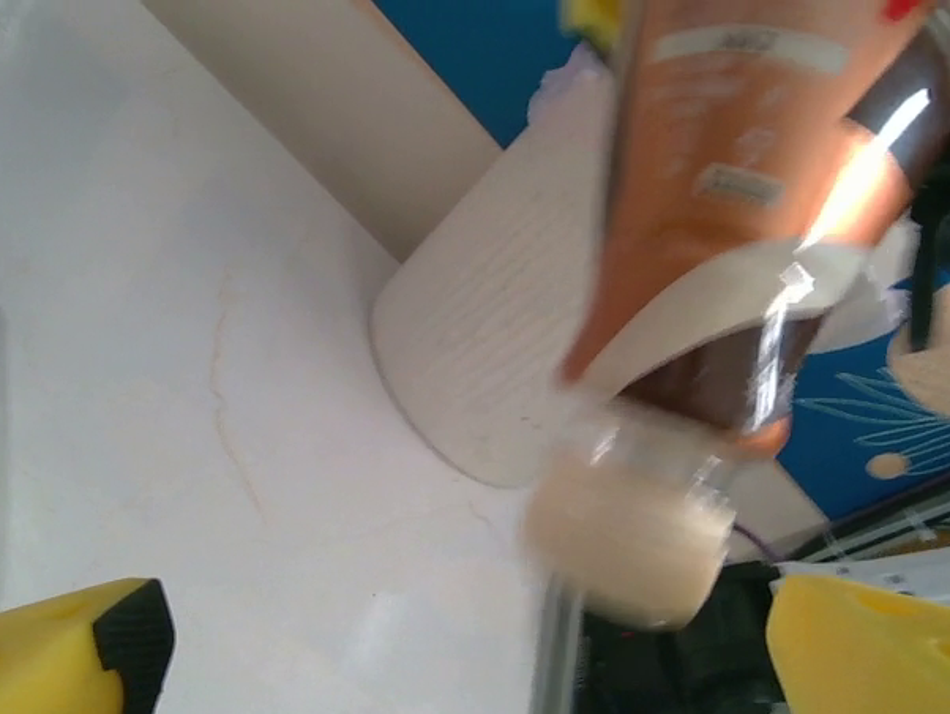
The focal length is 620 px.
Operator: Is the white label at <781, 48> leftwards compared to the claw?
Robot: No.
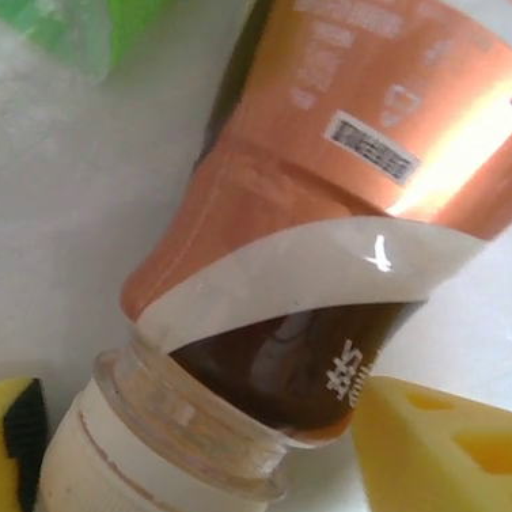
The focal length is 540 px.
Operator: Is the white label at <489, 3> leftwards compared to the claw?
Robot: No.
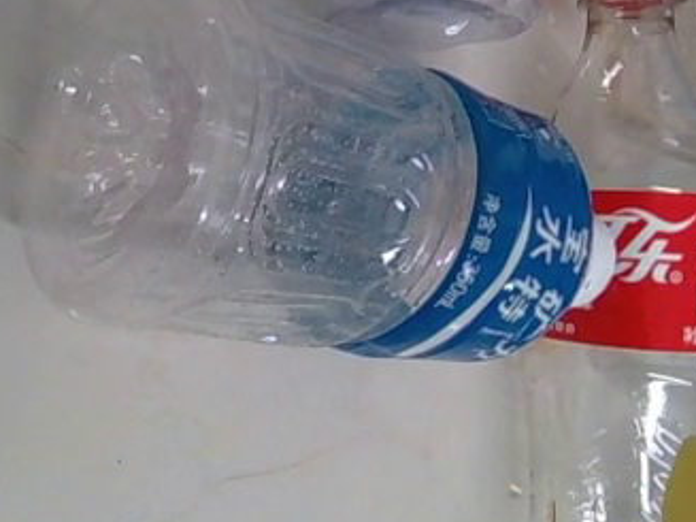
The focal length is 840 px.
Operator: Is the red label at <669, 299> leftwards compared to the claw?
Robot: No.
